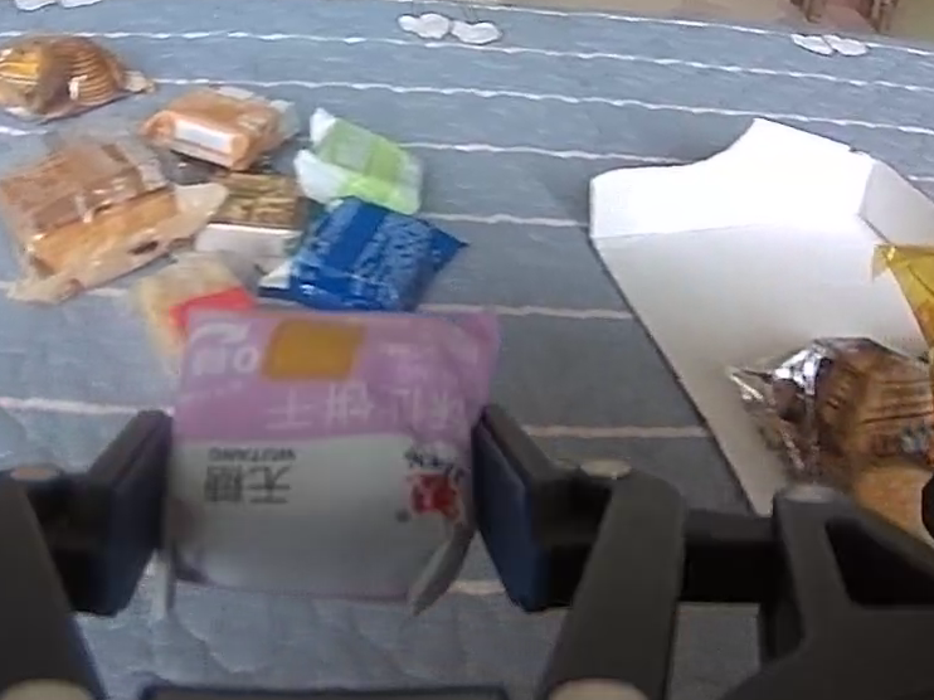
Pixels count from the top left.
Q1. To make the centring error on the cracker packet at (319, 445) worse, should the camera be rotated right or left?
A1. right

Q2. Which side of the cracker packet at (319, 445) do I nudge, right or left, so it ends up farther from the middle of the image?
A2. right

